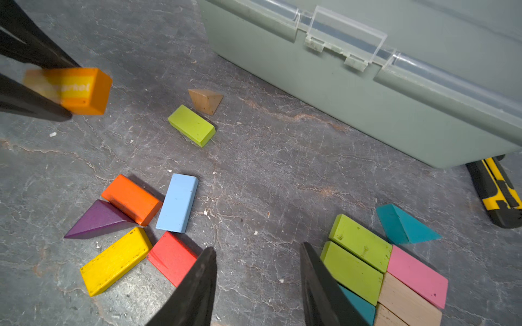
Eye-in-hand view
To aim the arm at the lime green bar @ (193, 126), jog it 9 cm to the left and 1 cm up.
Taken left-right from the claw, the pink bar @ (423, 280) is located 17 cm to the right.
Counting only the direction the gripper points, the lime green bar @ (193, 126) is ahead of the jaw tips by 18 cm.
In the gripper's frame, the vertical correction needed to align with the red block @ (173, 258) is 8 cm down.
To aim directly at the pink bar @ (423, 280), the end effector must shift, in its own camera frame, down.
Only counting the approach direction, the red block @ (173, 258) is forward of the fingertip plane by 6 cm.
